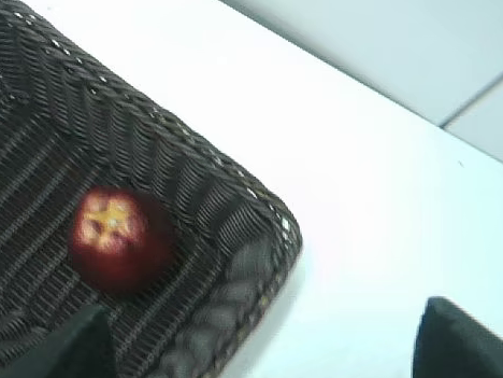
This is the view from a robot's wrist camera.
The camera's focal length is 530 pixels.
Please say distance from gripper finger tip until the basket at (32, 125).
Answer: approx. 34.3 cm
